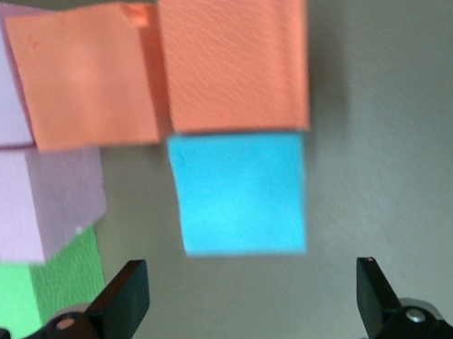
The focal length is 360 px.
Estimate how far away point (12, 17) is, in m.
0.15
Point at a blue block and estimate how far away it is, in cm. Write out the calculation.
Location: (240, 181)
Edge pixels: (178, 196), (303, 192)
Span in pixels = sqrt((303 - 178)^2 + (196 - 192)^2) = 125 px
True span ≈ 5.8 cm
Depth = focal length * true span / span in pixels = 360 * 5.8 / 125 = 16.7 cm
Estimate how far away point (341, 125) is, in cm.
21.5
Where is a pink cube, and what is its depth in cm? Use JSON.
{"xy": [40, 198], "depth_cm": 17.4}
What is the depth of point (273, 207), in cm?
16.3
